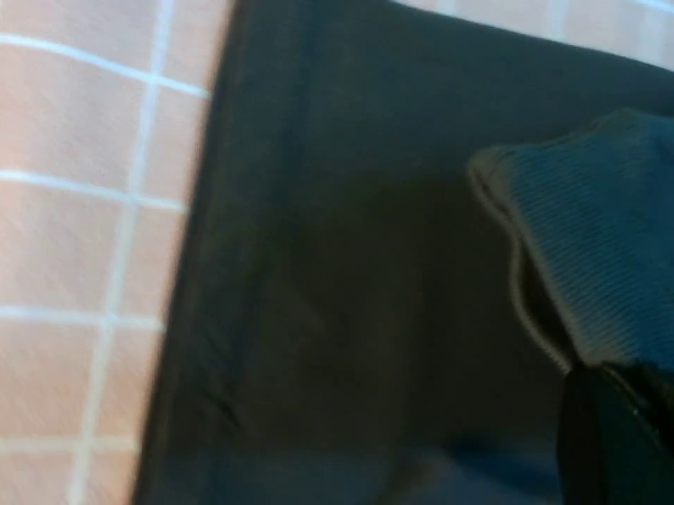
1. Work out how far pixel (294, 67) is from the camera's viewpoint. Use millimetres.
About 214 millimetres.
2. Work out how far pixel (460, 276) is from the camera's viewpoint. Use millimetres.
About 228 millimetres.
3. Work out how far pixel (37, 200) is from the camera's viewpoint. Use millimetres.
About 192 millimetres.
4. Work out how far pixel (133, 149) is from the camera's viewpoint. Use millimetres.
About 200 millimetres.
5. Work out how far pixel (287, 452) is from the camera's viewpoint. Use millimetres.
About 210 millimetres.
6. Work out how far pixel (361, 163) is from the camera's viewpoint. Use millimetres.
About 219 millimetres.
